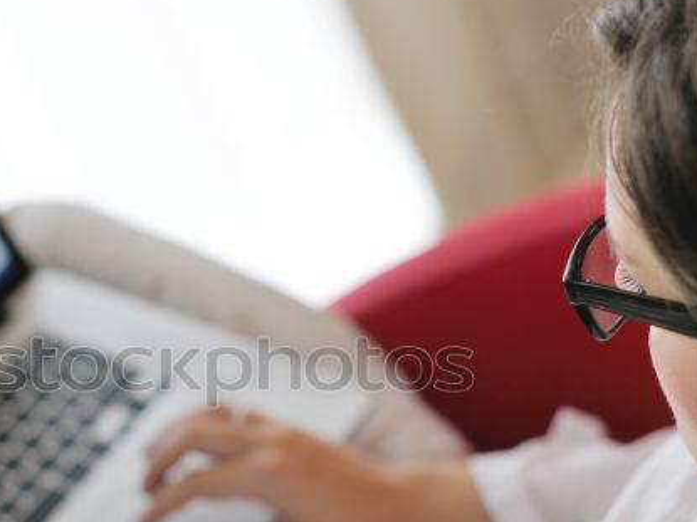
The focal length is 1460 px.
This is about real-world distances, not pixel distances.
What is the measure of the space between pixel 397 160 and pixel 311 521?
105cm

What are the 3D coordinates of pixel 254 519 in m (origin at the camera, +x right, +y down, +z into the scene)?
(-0.07, 0.20, 1.11)

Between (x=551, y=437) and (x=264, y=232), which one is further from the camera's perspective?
(x=264, y=232)

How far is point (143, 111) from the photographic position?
1.85 m

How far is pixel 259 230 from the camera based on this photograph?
2.02 m

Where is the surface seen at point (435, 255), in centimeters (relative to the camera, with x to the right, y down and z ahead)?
(8, 0, 131)

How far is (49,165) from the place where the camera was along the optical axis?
70.6 inches

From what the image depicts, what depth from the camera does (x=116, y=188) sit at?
1877 millimetres

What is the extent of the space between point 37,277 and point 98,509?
245mm

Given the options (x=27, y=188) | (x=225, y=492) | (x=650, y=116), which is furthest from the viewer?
(x=27, y=188)

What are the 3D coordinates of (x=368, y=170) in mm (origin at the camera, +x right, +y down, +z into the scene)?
(27, -126, 2080)

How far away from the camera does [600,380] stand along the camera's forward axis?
50.9 inches

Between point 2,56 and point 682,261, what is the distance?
1198 mm

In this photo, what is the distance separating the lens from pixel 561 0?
203cm

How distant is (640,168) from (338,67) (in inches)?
53.4

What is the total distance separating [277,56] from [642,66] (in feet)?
4.31

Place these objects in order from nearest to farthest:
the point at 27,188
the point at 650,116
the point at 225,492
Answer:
the point at 650,116, the point at 225,492, the point at 27,188

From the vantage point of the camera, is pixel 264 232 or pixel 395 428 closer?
pixel 395 428

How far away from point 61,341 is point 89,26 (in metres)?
0.67

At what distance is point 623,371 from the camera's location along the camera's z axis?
4.18 feet

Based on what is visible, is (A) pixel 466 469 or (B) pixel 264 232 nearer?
(A) pixel 466 469

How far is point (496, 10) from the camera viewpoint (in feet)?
6.59

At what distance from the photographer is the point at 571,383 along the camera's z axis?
1.30 meters
